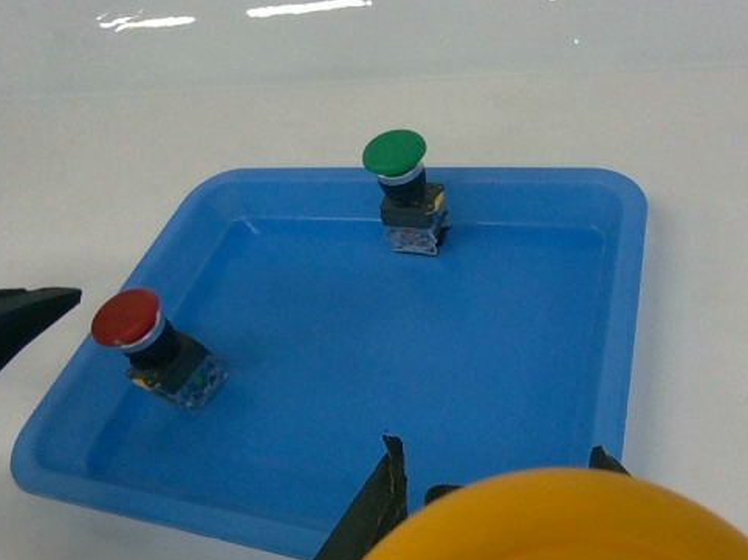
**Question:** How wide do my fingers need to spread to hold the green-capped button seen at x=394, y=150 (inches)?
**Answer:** Just about 1.4 inches.

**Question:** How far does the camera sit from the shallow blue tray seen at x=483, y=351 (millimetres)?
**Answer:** The shallow blue tray seen at x=483, y=351 sits about 349 millimetres away.

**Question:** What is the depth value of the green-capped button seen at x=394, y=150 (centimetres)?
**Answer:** It's about 35.6 centimetres away.

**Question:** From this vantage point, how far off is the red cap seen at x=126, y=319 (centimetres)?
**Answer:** 32.2 centimetres, roughly.

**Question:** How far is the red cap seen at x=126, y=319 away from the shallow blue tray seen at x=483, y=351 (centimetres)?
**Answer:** approx 19.1 centimetres

